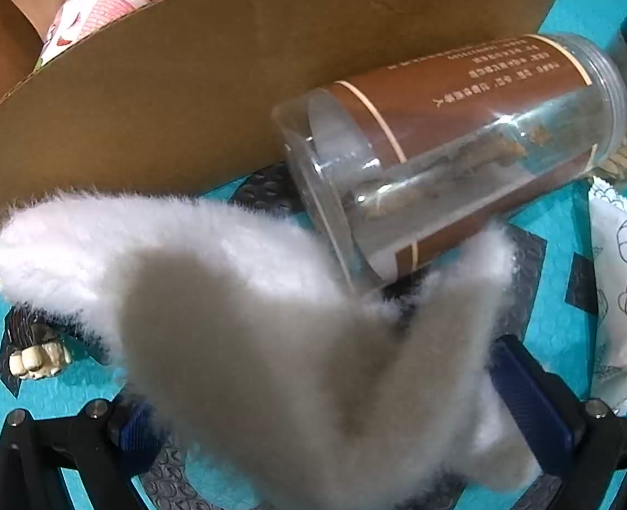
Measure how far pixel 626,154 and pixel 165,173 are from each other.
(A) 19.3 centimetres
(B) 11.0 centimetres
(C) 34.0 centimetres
A
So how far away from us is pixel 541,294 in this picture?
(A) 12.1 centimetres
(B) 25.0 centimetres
A
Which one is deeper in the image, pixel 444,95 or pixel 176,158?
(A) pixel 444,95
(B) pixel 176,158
B
